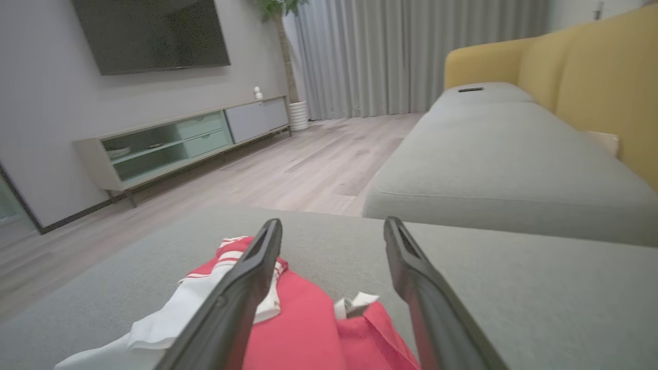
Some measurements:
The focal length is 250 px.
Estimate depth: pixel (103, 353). 20.1 cm
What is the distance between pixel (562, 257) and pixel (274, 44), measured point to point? 380.5 cm
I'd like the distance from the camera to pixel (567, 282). 23.8 cm
